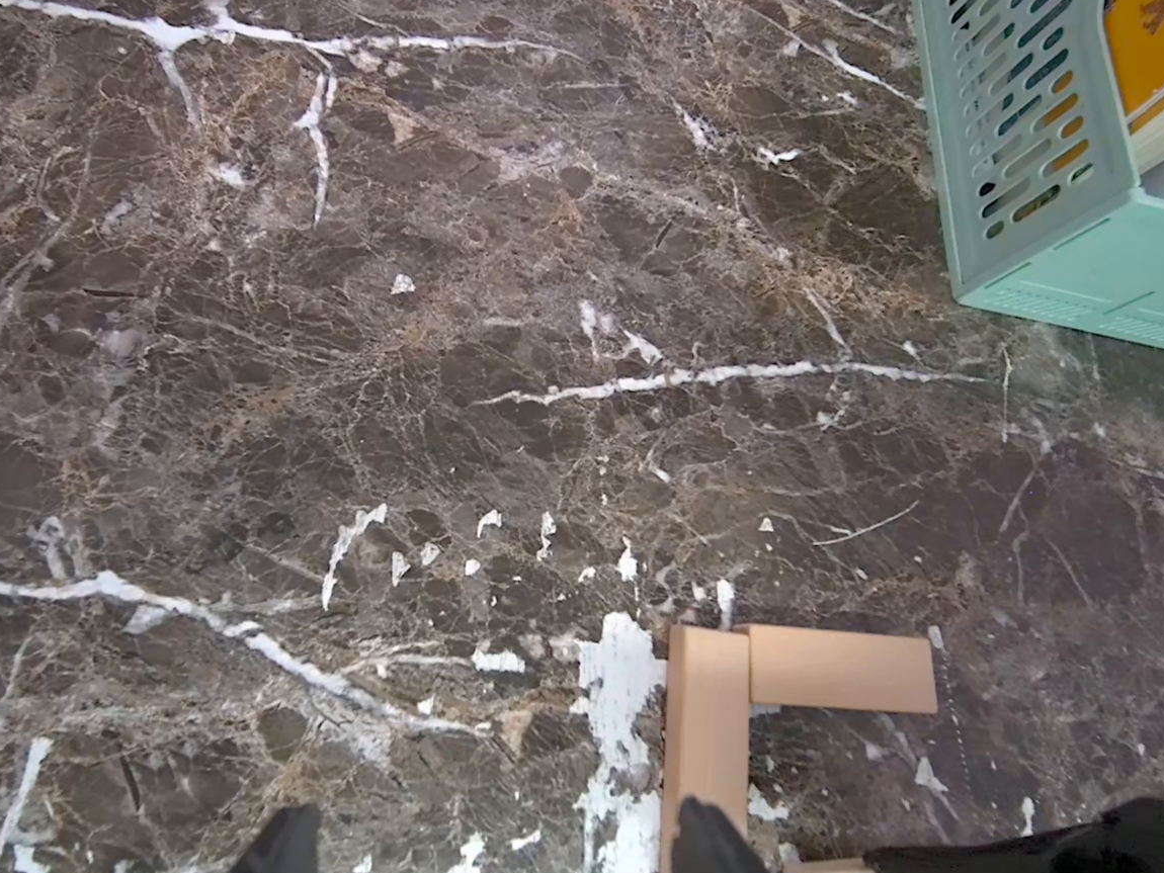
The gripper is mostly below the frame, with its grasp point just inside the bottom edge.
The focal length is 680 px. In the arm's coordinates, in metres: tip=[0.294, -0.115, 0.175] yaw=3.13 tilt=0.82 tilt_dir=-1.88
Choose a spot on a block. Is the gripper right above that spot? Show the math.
Block: pixel (815, 668)
Spot straight below the gripper: (365, 751)
Gap right in the image ≈ 0.176 m
Gap up in the image ≈ 0.026 m
Image right, in the arm's axes = (cos(yaw), sin(yaw)) = (cos(3.13), sin(3.13)) = (-1.000, 0.012)
Image up, in the arm's axes = (-sin(yaw), cos(yaw)) = (-0.012, -1.000)
Move = gap right * image right + gap up * image up = 0.176 * (-1.000, 0.012) + 0.026 * (-0.012, -1.000) = (-0.176, -0.024) m
New position = tip + move = (0.294, -0.115) + (-0.176, -0.024) = (0.118, -0.139) m
Length of the move = sqrt((-0.176)^2 + (-0.024)^2) = 0.178 m
Lined up (within 0.02 m)? 0.178 >= 0.02, so no
